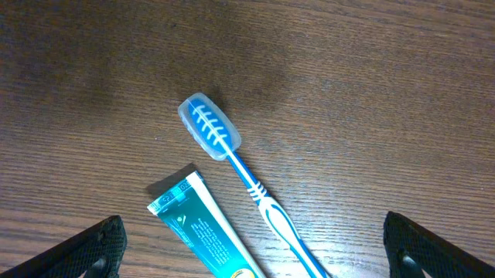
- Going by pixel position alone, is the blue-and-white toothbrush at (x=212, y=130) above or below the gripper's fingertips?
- above
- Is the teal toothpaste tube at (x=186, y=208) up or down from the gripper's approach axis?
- down
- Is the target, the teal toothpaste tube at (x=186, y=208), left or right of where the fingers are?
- left
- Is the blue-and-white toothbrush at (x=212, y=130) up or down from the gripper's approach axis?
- up
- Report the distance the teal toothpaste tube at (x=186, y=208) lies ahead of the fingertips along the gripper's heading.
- about 4.3 cm
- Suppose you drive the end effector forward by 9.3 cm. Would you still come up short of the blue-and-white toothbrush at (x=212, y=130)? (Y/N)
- N
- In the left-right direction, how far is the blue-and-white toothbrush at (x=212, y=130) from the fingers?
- left 1.7 cm
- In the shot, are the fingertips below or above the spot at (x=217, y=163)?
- below
